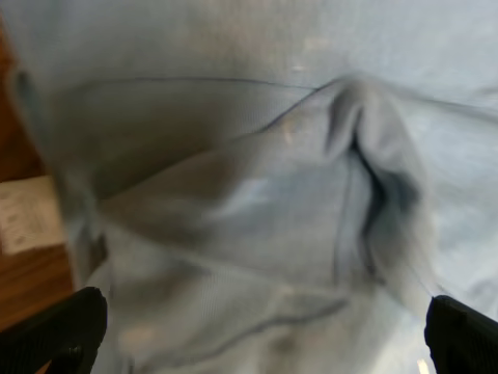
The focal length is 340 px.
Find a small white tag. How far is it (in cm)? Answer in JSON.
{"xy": [20, 201], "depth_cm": 12.3}
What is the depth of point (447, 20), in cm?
12.3
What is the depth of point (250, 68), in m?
0.120
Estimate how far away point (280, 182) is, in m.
0.113
